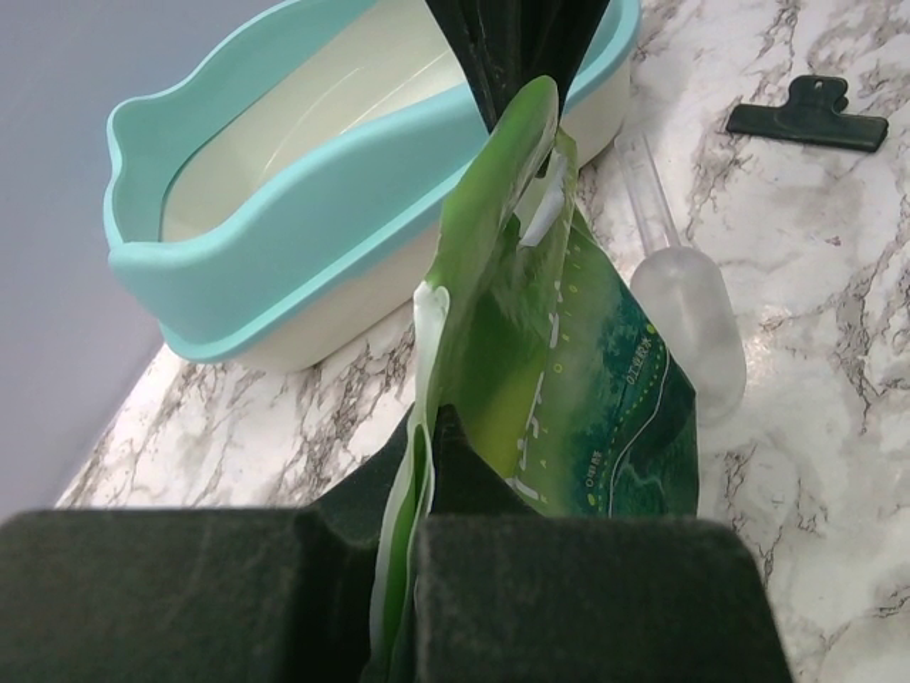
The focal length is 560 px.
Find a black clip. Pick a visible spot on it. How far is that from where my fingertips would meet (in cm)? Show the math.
Where the fingertips would meet: at (434, 418), depth ≈ 14.9 cm
Black clip: at (811, 120), depth ≈ 38.4 cm
Forward = object depth − fingertip depth = 38.4 − 14.9 = 23.5 cm
Right of the fingertips ≈ 25.2 cm
Down from the fingertips ≈ -17.8 cm
Distance = √(forward² + right² + down²) = √(23.5² + 25.2² + (-17.8)²) = 38.8 cm
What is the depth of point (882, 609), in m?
0.265
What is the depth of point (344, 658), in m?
0.052
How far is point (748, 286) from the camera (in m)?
0.363
